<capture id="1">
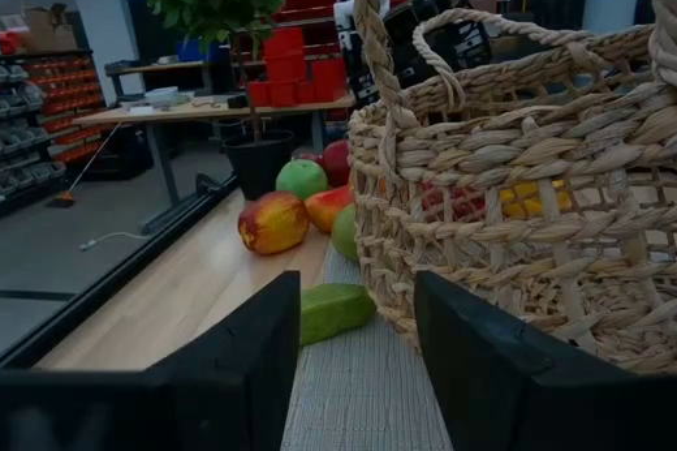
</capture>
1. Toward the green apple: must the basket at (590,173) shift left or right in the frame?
Left
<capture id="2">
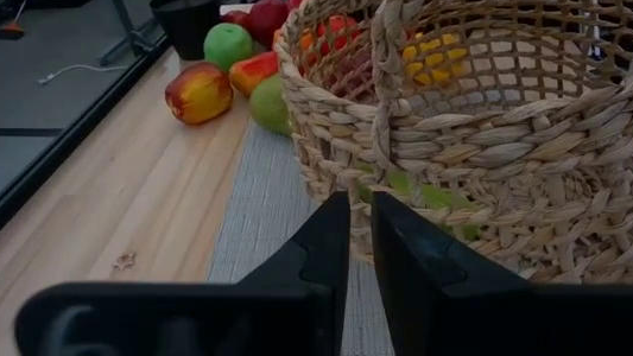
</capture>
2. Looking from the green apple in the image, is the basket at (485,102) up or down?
Down
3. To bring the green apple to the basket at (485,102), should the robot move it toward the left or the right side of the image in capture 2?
Right
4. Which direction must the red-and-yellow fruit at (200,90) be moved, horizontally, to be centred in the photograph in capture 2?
Right
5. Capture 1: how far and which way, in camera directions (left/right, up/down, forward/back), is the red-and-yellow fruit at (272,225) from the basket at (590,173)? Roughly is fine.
Left: 17 centimeters / down: 2 centimeters / forward: 35 centimeters
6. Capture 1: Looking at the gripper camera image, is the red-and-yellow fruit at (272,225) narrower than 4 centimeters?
No
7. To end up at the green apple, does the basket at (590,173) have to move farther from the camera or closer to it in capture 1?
Farther
